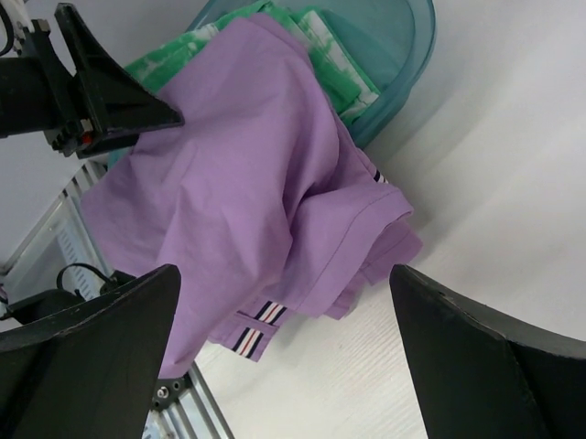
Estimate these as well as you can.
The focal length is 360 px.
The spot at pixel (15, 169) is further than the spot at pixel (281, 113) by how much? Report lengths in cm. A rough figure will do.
How much farther the spot at pixel (15, 169) is than the spot at pixel (281, 113) from the camera: 29 centimetres.
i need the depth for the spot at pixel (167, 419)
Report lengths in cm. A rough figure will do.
The camera's distance to the spot at pixel (167, 419) comes out to 44 centimetres.
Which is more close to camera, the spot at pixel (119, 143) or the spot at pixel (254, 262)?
Out of the spot at pixel (119, 143) and the spot at pixel (254, 262), closest to the camera is the spot at pixel (254, 262).
